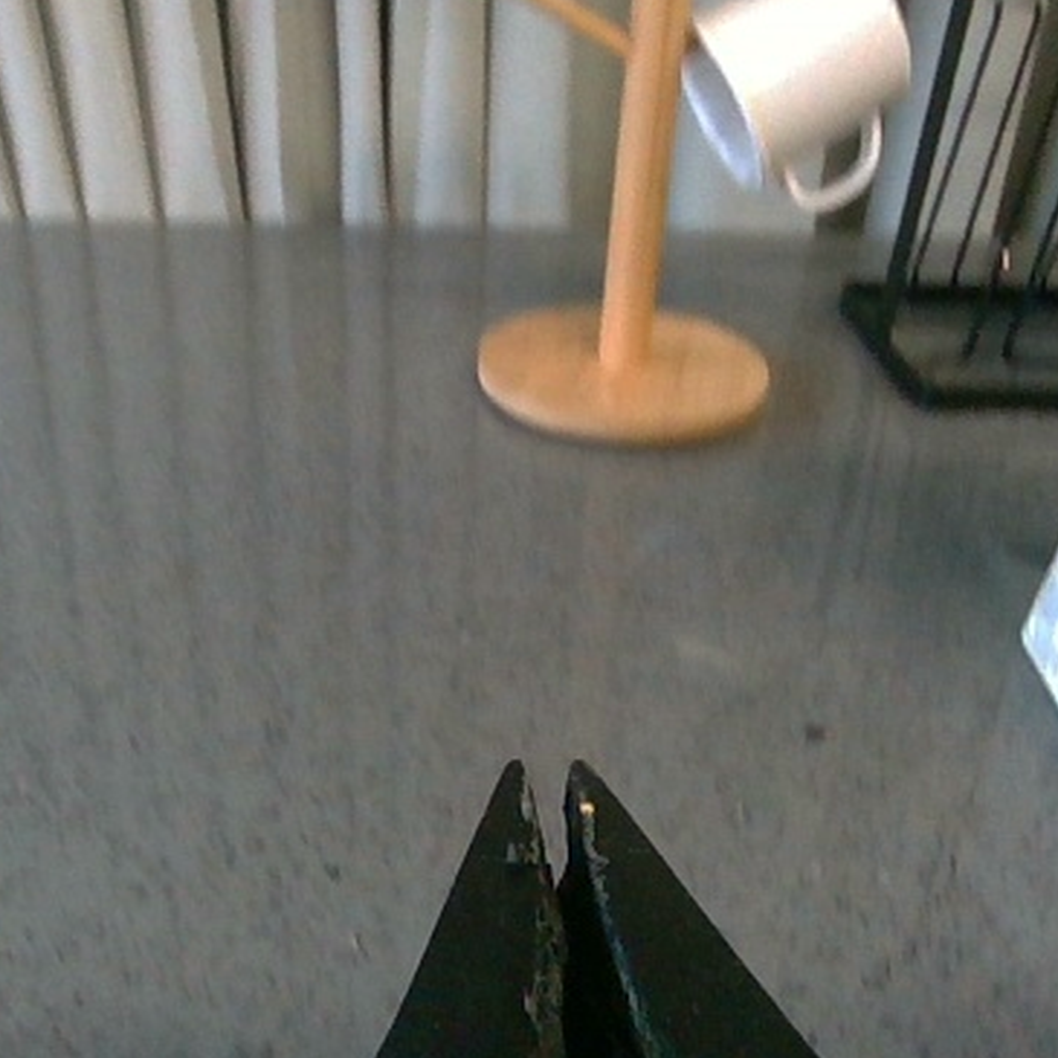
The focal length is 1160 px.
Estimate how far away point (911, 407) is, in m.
0.506
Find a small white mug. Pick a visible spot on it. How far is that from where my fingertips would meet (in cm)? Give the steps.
Where the fingertips would meet: at (523, 780), depth ≈ 10.2 cm
Small white mug: at (798, 62), depth ≈ 42.0 cm
Ahead = object depth − fingertip depth = 42.0 − 10.2 = 31.8 cm
Right of the fingertips ≈ 12.9 cm
Down from the fingertips ≈ -19.5 cm
Distance = √(ahead² + right² + down²) = √(31.8² + 12.9² + (-19.5)²) = 39.5 cm
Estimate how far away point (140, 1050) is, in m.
0.235
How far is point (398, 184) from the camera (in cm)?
70.5
